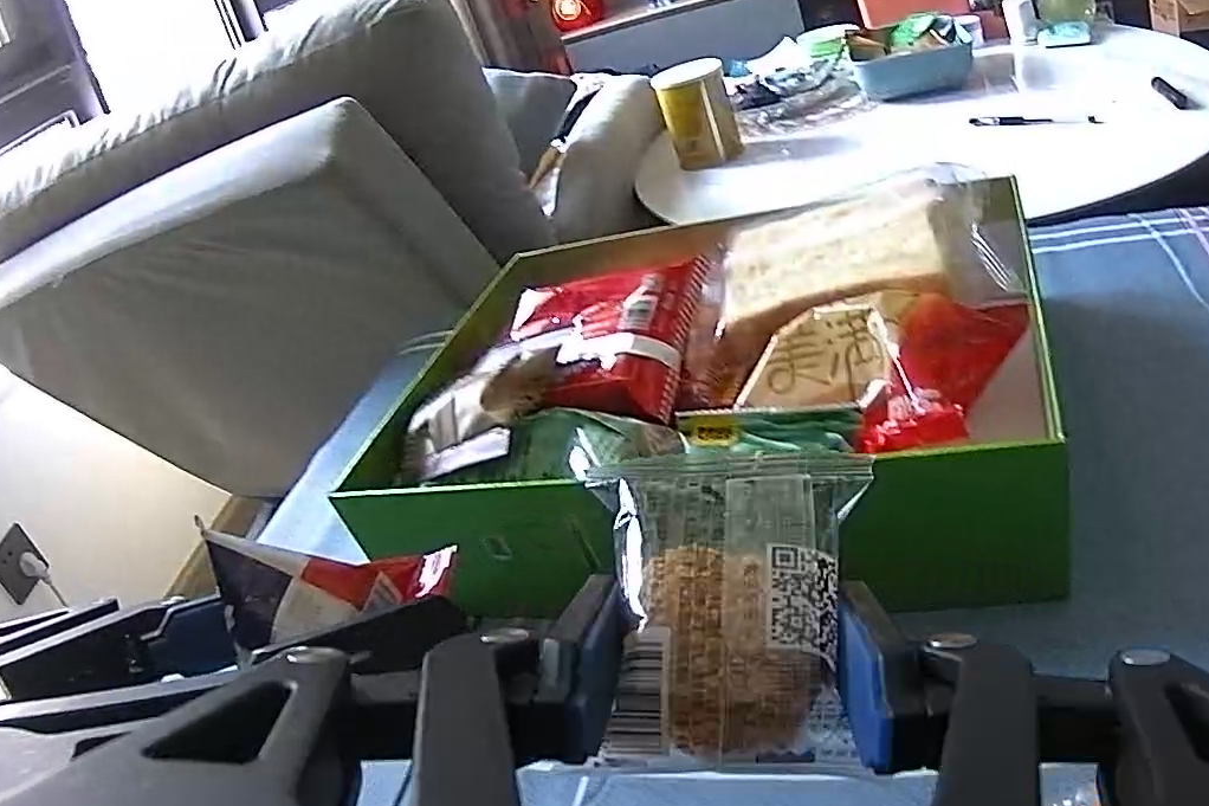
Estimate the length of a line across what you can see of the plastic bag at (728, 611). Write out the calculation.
Real size ~ 4.5 cm
Edge pixels: (727, 763), (730, 454)
Size in the image = sqrt((730 - 727)**2 + (763 - 454)**2) = 309 px
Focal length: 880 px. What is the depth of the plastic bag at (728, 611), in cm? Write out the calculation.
Distance = focal length * real size / size in the image = 880 * 4.5 / 309 = 12.8 cm
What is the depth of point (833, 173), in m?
0.885
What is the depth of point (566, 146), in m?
0.932
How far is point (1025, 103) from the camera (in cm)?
90.9
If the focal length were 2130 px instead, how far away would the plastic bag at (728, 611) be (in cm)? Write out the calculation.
Distance = focal length * real size / size in the image = 2130 * 4.5 / 309 = 31.0 cm
